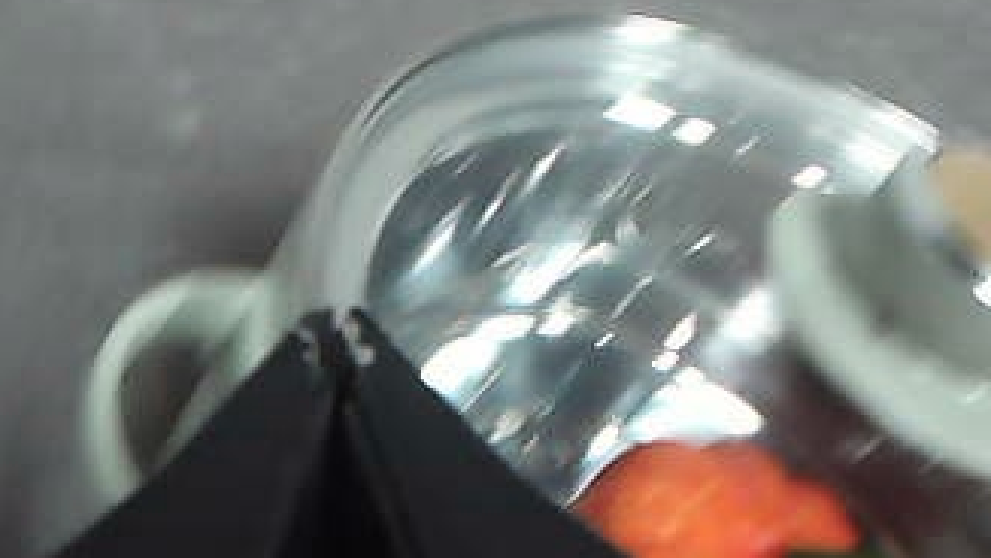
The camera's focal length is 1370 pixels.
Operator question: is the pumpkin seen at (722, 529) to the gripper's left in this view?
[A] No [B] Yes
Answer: [A] No
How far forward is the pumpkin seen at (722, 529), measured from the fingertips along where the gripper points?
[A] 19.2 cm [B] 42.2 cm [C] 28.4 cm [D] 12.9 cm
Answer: [D] 12.9 cm
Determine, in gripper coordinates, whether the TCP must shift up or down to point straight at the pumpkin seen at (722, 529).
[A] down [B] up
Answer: [A] down
